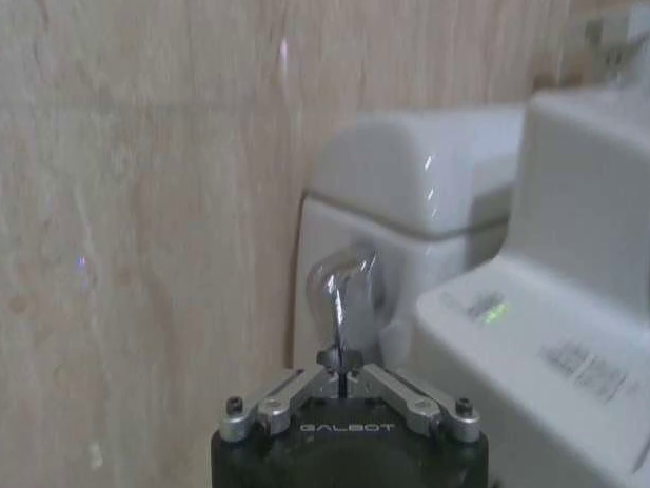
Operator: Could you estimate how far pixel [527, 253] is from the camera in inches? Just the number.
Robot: 7.9
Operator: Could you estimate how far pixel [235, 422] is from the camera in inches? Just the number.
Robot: 4.6
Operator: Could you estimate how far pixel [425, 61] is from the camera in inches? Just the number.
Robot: 17.9
